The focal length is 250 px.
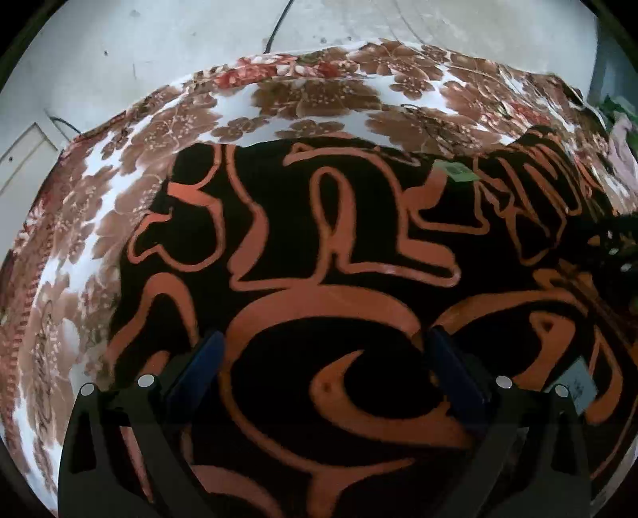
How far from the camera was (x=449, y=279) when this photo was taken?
0.12 meters

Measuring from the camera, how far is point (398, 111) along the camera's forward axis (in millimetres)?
317

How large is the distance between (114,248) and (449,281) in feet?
0.99

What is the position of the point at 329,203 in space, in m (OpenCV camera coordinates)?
(0.003, -0.033, 0.129)

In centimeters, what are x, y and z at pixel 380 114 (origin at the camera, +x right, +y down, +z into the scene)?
(8.3, -22.2, 30.7)

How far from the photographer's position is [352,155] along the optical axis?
14.1 cm

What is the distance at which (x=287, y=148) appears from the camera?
151mm

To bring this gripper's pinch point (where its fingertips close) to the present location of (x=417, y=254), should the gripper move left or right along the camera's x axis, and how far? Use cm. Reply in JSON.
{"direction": "right", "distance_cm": 4.8}

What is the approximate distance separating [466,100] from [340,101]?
268mm

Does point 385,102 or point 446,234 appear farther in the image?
point 385,102

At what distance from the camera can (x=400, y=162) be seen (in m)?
0.14

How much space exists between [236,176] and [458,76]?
0.58 metres

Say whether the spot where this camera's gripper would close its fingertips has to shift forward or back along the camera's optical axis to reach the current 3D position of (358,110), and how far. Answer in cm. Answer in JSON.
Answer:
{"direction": "forward", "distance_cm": 18.1}

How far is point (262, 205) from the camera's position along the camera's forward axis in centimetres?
13.4

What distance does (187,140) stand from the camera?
29.2cm

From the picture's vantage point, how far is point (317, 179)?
135mm

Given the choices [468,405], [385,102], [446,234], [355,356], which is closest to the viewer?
[468,405]

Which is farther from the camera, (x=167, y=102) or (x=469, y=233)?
(x=167, y=102)

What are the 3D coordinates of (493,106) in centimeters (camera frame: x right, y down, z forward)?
(37.2, -34.8, 35.6)

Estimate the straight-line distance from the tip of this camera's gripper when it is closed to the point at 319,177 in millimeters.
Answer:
85

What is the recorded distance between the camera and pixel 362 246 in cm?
12.1

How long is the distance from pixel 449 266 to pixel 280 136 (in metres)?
0.25

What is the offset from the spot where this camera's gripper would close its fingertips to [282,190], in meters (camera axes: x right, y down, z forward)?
(-0.024, -0.077, 0.005)

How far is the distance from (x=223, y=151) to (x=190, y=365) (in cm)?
14.8

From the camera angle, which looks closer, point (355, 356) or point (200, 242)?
point (355, 356)

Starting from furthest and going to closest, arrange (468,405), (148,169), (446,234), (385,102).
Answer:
(385,102) → (148,169) → (446,234) → (468,405)

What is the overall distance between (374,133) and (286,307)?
25.3 cm
